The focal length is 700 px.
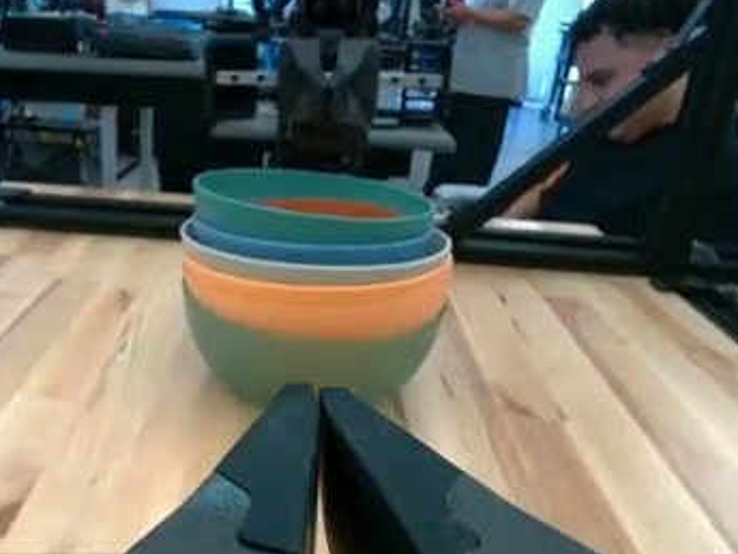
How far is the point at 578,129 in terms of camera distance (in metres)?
0.712

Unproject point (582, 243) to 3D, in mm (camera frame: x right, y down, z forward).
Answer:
(225, -35, 796)

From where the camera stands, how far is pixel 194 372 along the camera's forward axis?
463 mm

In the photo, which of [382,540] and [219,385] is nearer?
[382,540]

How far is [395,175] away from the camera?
3.536 ft

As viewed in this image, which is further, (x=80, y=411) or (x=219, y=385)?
(x=219, y=385)

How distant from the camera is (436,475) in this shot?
7.6cm

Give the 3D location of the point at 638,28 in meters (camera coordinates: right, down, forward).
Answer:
(0.450, -0.422, 1.280)

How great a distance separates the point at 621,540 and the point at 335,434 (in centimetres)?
32.5

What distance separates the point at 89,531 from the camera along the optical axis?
1.018 feet

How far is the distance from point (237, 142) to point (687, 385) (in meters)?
0.688

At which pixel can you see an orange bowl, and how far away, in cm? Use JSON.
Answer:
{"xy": [316, 295], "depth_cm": 37.1}

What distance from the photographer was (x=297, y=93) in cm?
52.1

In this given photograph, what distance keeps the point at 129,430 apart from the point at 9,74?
798 mm

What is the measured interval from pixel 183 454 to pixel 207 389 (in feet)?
0.240

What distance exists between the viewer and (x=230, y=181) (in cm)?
47.3

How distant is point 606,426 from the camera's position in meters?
0.471

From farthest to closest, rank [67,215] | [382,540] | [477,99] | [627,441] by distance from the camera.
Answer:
[477,99]
[67,215]
[627,441]
[382,540]
